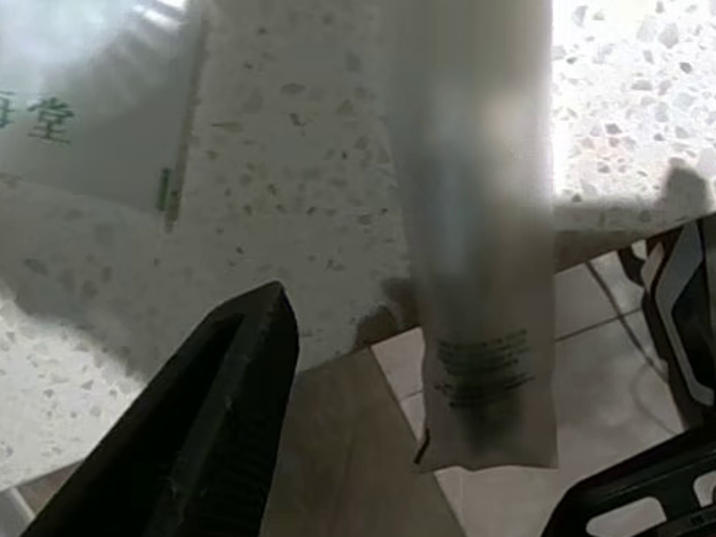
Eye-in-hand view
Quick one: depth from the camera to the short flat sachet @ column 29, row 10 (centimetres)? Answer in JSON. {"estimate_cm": 20.7}
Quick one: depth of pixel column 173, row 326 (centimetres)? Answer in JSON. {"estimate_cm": 23.9}
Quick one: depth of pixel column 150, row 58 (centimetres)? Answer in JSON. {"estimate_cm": 21.3}
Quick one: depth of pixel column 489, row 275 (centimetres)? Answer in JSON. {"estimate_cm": 21.5}
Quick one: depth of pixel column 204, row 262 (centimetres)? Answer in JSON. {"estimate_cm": 23.3}
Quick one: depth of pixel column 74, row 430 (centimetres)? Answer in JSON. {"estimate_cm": 25.2}
